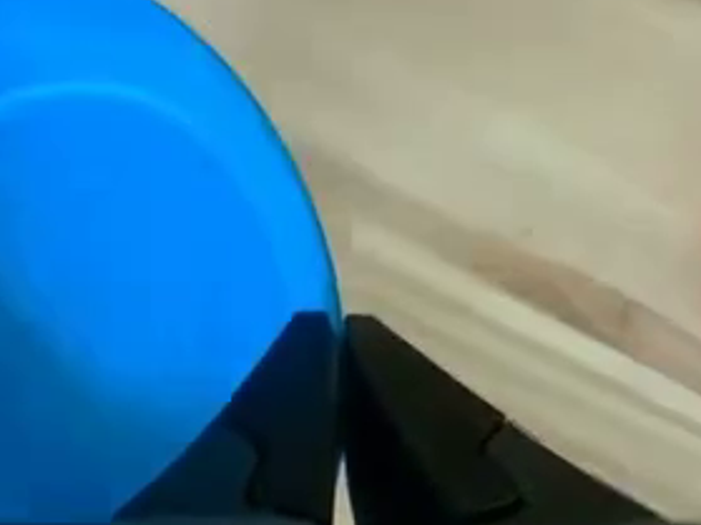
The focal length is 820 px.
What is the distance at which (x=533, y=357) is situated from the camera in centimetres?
24.4

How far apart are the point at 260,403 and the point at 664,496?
20.7 cm

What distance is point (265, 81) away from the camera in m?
0.232

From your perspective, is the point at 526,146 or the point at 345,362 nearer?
the point at 345,362

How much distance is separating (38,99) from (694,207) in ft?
0.612

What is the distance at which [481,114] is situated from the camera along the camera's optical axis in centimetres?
23.7

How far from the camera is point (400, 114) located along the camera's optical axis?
236mm

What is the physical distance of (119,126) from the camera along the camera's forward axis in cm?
14.1

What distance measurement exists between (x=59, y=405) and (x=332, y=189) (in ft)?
0.372

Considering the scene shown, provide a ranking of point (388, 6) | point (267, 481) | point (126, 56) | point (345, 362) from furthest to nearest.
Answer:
point (388, 6) → point (126, 56) → point (345, 362) → point (267, 481)

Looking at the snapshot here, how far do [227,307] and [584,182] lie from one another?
0.138 meters

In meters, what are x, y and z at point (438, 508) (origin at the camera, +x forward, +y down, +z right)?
(0.068, 0.020, 0.007)

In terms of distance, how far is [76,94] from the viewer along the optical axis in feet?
0.457

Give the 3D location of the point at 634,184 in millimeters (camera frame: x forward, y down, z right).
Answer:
(242, -23, 81)

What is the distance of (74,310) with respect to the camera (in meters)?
0.144

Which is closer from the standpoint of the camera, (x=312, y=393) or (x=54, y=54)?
(x=312, y=393)

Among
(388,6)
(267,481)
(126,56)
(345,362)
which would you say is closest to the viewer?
(267,481)

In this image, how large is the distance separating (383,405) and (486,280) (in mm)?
164

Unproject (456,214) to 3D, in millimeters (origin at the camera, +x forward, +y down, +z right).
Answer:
(239, -14, 30)

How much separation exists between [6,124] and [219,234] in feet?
0.145

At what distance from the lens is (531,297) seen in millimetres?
243

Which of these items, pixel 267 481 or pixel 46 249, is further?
pixel 46 249

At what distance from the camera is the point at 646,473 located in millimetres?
249
